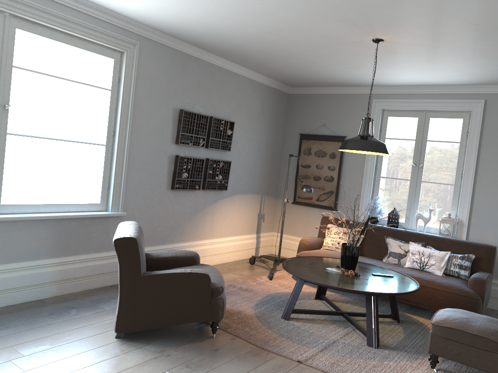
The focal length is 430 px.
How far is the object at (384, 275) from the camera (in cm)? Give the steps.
Opposite edges: (371, 274), (393, 276)
Physical size ~ 21.5 cm
Apparent size = sqrt((393 - 371)**2 + (276 - 274)**2) = 22 px
Distance from the camera = focal length * physical size / apparent size = 430 * 21.5 / 22 = 420.2 cm
